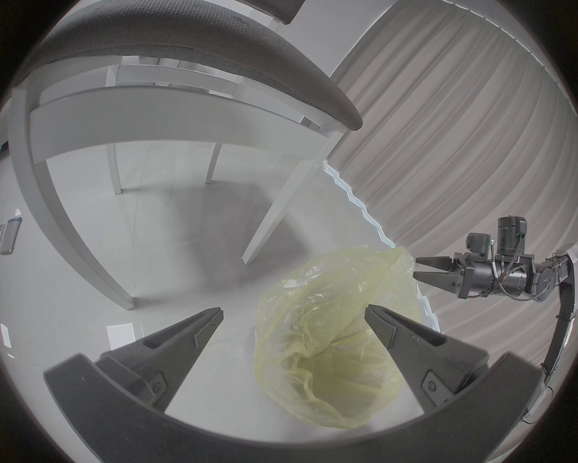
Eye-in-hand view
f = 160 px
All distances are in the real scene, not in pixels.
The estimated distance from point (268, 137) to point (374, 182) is 1366 millimetres.
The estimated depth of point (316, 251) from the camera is 662 millimetres.
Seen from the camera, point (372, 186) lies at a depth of 1258 millimetres.
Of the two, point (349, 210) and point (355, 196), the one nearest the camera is point (349, 210).
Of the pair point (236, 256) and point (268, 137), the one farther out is point (236, 256).
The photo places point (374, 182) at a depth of 1227 millimetres.
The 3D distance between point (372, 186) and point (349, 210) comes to 381 millimetres.
